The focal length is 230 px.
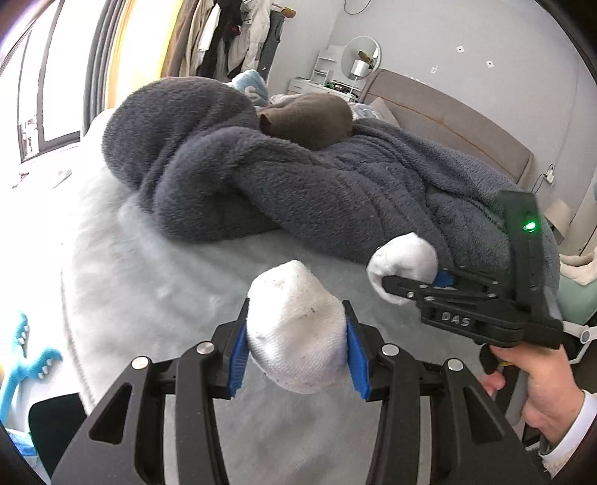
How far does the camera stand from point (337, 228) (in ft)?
0.825

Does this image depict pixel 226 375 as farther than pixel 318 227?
No

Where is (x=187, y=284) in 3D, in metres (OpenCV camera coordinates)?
(-0.101, 0.034, 0.193)

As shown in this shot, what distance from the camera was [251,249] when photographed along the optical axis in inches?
10.47

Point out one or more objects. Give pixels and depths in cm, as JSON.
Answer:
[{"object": "bed", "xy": [156, 269], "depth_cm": 19.3}, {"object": "white sock", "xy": [298, 328], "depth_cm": 8.7}, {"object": "grey fleece blanket", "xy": [335, 186], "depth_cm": 25.9}]

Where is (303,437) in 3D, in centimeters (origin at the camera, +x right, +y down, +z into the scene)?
(0.5, 12.9, 11.7)

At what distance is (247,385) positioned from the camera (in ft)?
0.459

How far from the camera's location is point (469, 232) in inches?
11.78

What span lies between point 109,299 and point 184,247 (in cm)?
10.2

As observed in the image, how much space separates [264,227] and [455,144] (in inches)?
66.71

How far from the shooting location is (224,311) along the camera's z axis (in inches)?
7.26

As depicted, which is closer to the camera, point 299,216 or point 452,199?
point 299,216

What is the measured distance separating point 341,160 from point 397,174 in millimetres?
112

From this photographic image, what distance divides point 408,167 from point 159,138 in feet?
1.351

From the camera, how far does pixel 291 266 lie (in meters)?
0.117

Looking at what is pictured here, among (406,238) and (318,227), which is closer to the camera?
(406,238)

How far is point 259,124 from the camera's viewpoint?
0.316 metres

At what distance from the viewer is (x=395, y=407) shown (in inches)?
1.92
